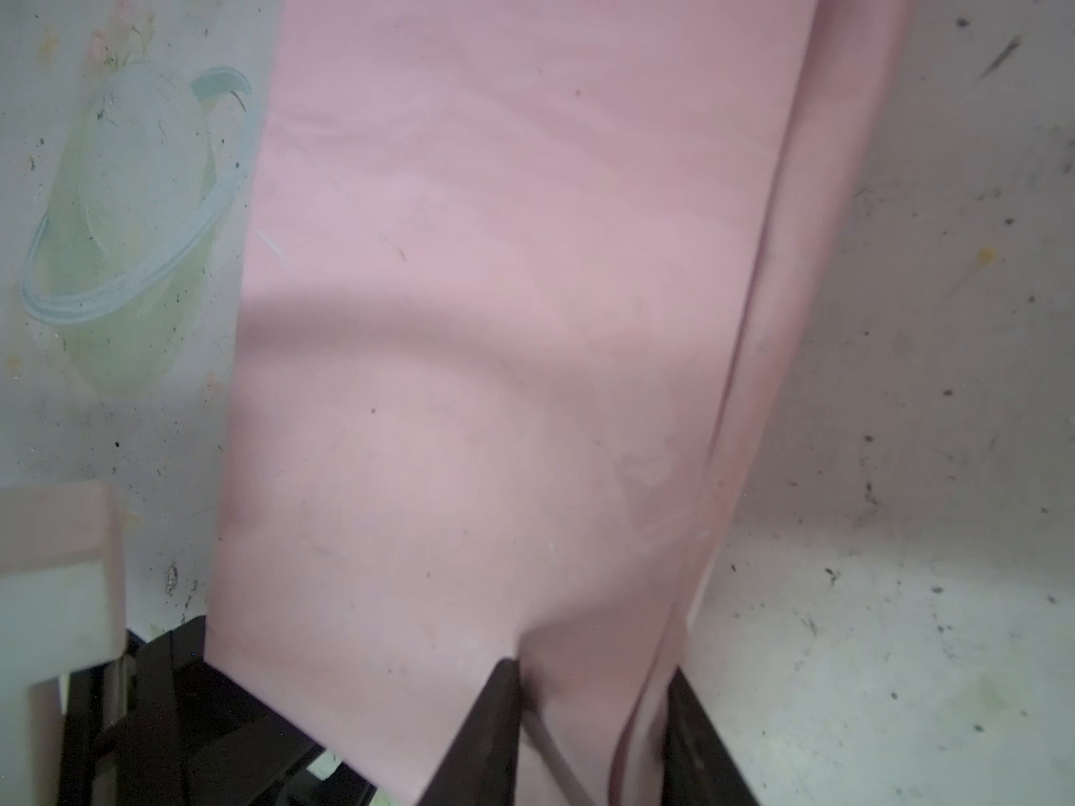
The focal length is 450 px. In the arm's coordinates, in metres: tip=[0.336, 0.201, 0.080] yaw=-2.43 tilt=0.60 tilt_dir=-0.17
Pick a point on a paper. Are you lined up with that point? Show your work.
Paper: at (537, 222)
Spot straight below the gripper: (581, 686)
Error right in the picture ~ -0.004 m
Error up in the picture ~ 0.087 m
Picture right, in the arm's axes = (cos(yaw), sin(yaw)) = (cos(-2.43), sin(-2.43)) = (-0.757, -0.653)
Picture up, in the arm's axes = (-sin(yaw), cos(yaw)) = (0.653, -0.757)
Move = error right * picture right + error up * picture up = -0.004 * (-0.757, -0.653) + 0.087 * (0.653, -0.757) = (0.060, -0.063) m
Target = tip + move = (0.336, 0.201) + (0.060, -0.063) = (0.396, 0.138) m
Length of the move = sqrt(0.060**2 + (-0.063)**2) = 0.087 m
Lined up (within 0.02 m)? 0.087 >= 0.02, so no
